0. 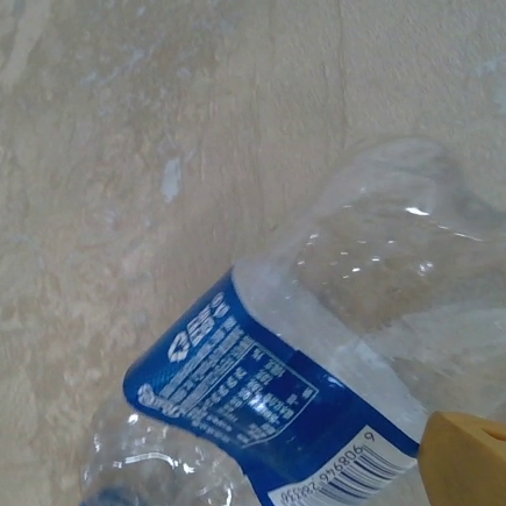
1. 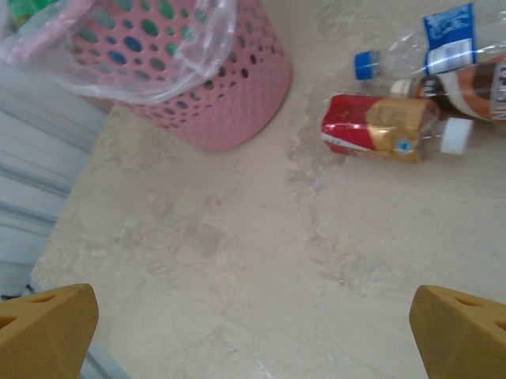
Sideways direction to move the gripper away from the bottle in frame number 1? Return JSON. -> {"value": "left"}
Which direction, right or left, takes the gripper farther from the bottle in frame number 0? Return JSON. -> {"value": "left"}
